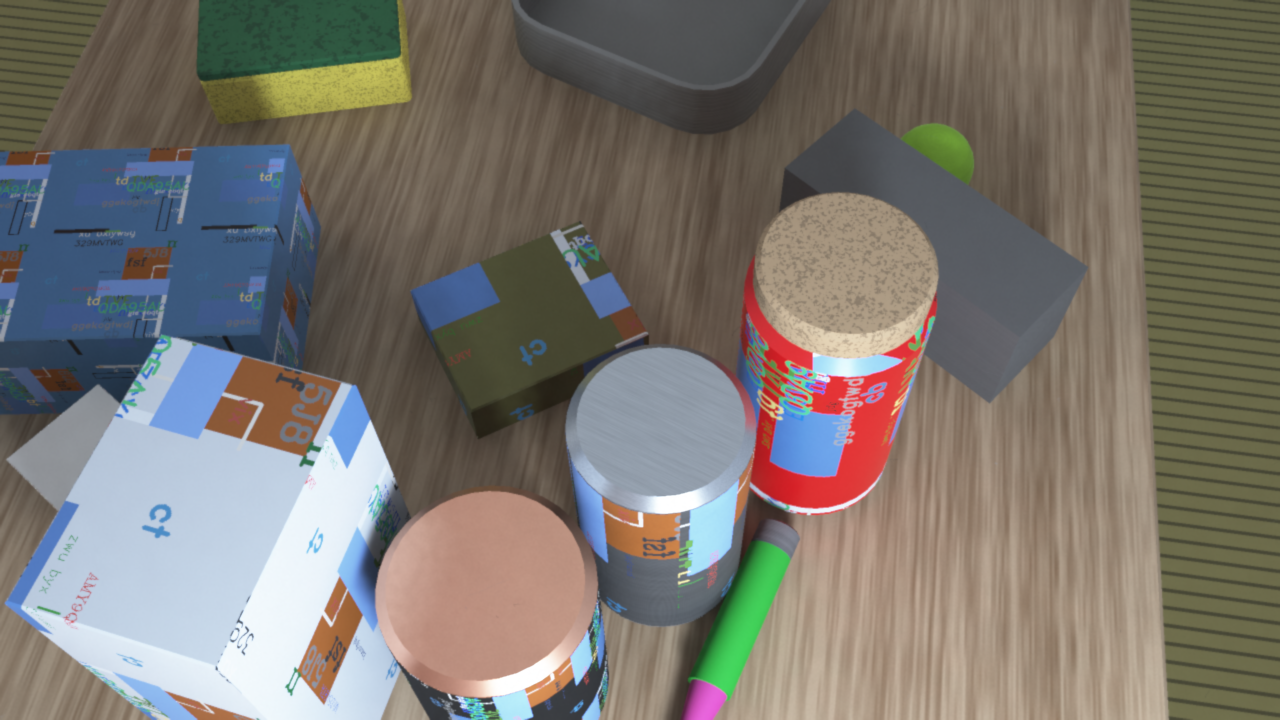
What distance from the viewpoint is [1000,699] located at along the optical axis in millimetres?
509

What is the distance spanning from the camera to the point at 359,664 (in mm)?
465

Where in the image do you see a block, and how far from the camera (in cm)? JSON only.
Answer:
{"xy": [972, 241], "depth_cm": 55.4}

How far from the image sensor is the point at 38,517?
0.556 metres

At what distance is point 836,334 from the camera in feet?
1.406

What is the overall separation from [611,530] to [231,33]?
361 mm

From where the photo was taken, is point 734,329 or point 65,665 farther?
point 734,329

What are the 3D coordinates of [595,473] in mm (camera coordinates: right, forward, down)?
(-15, 428, 38)

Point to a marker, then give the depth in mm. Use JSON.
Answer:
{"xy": [739, 619], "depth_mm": 509}

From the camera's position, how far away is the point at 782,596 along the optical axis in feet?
1.747

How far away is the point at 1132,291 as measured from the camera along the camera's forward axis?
0.607 meters

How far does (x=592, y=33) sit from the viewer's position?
0.695m

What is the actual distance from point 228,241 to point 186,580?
0.226 meters

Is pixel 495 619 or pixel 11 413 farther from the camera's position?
pixel 11 413

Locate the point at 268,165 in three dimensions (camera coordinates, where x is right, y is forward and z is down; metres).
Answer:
(-0.167, 0.572, -0.087)

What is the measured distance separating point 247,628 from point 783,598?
24.3cm

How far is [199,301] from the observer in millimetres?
535
